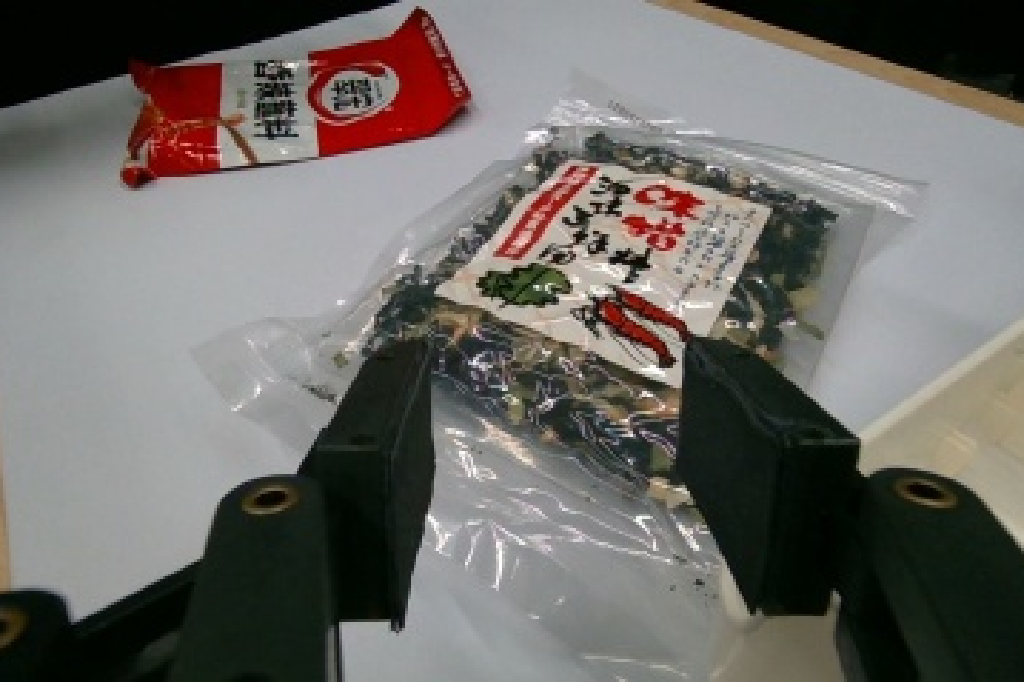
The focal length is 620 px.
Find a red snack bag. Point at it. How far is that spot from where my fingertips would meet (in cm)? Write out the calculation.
Where the fingertips would meet: at (553, 378), depth ≈ 11.2 cm
Red snack bag: at (369, 92), depth ≈ 42.2 cm
Ahead = object depth − fingertip depth = 42.2 − 11.2 = 31.0 cm
Right of the fingertips ≈ -10.1 cm
Down from the fingertips ≈ -17.7 cm
Straight-line distance = √(ahead² + right² + down²) = √(31.0² + (-10.1)² + (-17.7)²) = 37.1 cm
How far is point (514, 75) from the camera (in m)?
0.433
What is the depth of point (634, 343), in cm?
21.7
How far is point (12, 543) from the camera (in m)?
0.205
